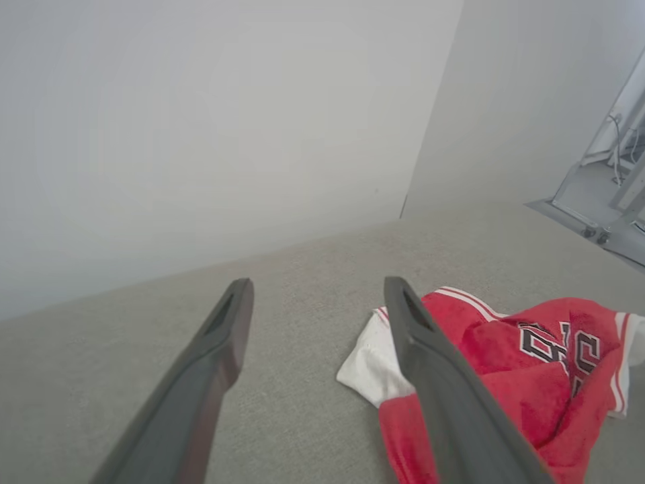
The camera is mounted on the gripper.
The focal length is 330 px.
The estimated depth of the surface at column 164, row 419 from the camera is 6.1 centimetres.
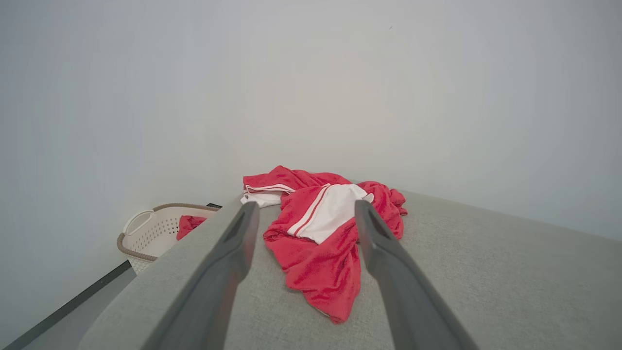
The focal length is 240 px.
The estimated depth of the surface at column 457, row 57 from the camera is 54.7 centimetres.
